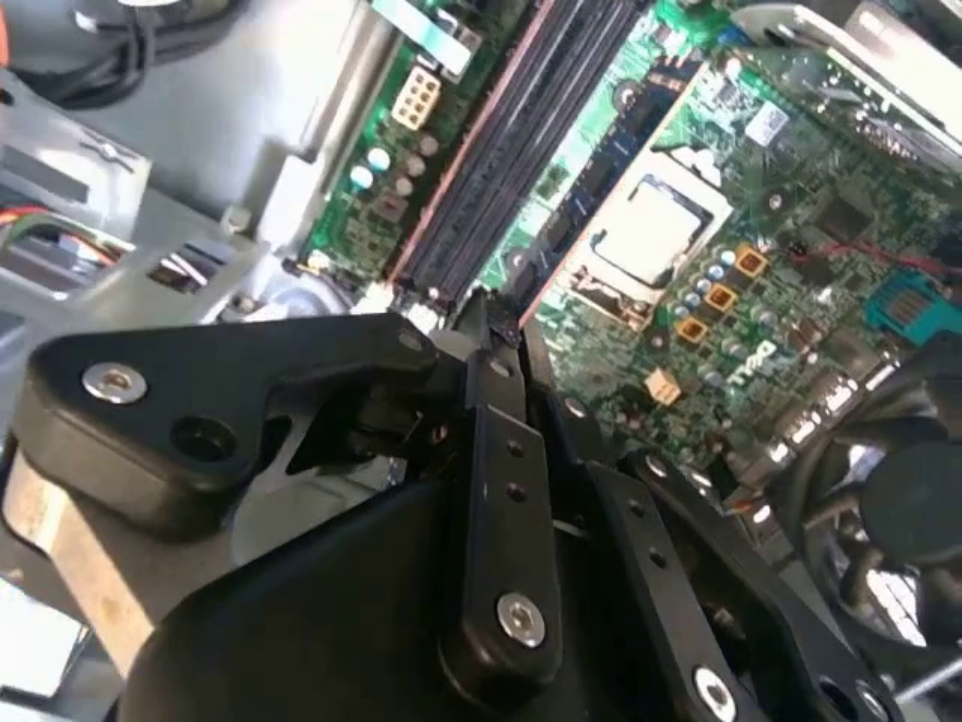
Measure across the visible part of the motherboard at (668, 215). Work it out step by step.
Physical size ≈ 23.1 cm
Edges: (398, 57), (900, 351)
Apparent size = sqrt((900 - 398)^2 + (351 - 57)^2) = 582 px
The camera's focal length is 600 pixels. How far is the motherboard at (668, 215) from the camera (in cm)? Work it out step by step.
Depth = focal length * physical size / apparent size = 600 * 23.1 / 582 = 23.8 cm
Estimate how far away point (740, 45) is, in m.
0.20
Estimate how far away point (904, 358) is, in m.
0.22
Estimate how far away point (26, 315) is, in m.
0.16
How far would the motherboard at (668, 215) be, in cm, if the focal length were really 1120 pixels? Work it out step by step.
Depth = focal length * physical size / apparent size = 1120 * 23.1 / 582 = 44.5 cm
